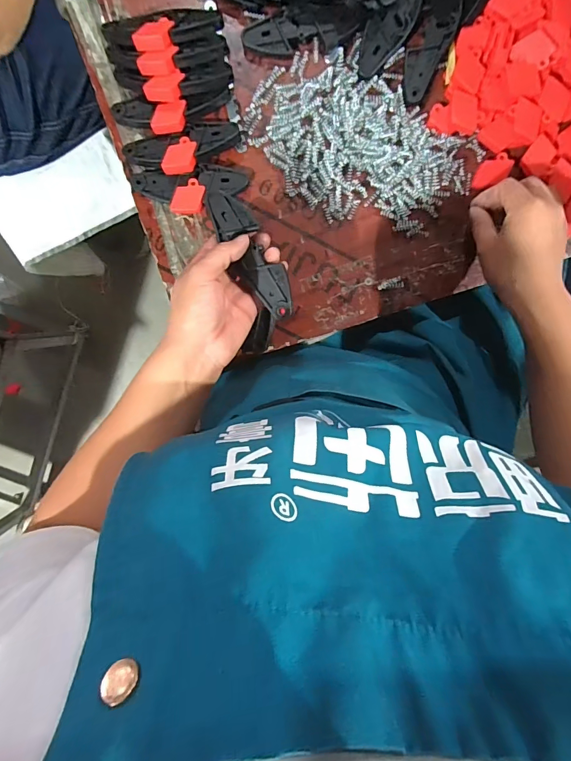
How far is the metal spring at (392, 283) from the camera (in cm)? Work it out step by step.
Edges: (377, 286), (404, 282)
True span ≈ 3.2 cm
Span in pixels = √((404 - 377)² + (286 - 282)²) = 27 px
Focal length ≈ 380 px
Distance = focal length · true span / span in pixels = 380 · 3.2 / 27 = 45.0 cm
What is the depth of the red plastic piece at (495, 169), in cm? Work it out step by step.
Edges: (471, 185), (514, 161)
True span ≈ 5.4 cm
Span in pixels = √((514 - 471)² + (185 - 161)²) = 49 px
Distance = focal length · true span / span in pixels = 380 · 5.4 / 49 = 41.9 cm
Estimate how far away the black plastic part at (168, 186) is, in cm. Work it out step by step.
Edges: (131, 189), (251, 176)
True span ≈ 13.4 cm
Span in pixels = √((251 - 131)² + (189 - 176)²) = 121 px
Distance = focal length · true span / span in pixels = 380 · 13.4 / 121 = 42.1 cm
